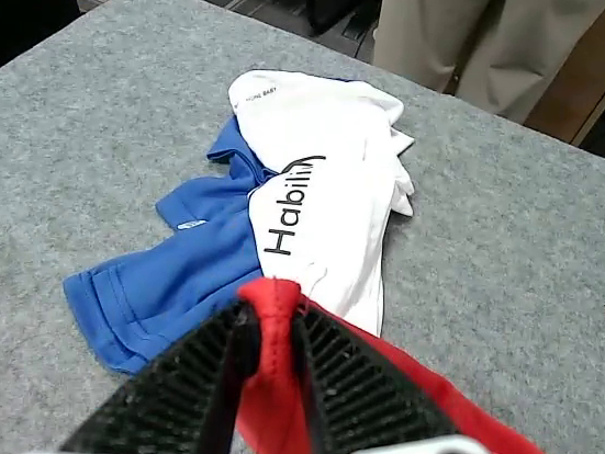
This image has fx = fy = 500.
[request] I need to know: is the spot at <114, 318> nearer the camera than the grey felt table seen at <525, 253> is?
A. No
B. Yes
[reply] B
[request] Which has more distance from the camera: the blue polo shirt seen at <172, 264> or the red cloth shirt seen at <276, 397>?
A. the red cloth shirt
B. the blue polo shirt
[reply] B
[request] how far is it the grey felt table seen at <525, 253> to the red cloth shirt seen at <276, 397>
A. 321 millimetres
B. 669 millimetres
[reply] A
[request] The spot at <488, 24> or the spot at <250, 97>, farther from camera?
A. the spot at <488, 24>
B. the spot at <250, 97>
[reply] A
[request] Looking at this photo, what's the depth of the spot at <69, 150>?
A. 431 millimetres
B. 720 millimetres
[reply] A
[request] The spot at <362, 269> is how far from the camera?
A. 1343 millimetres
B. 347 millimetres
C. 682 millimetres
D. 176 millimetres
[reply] B
